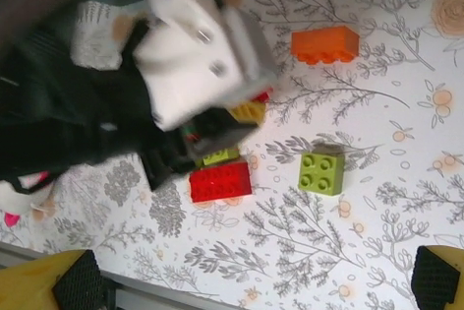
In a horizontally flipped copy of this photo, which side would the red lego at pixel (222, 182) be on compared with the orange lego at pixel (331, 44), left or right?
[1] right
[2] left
1
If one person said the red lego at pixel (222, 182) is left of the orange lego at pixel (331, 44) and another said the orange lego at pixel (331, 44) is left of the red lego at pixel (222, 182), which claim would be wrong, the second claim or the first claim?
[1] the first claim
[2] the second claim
2
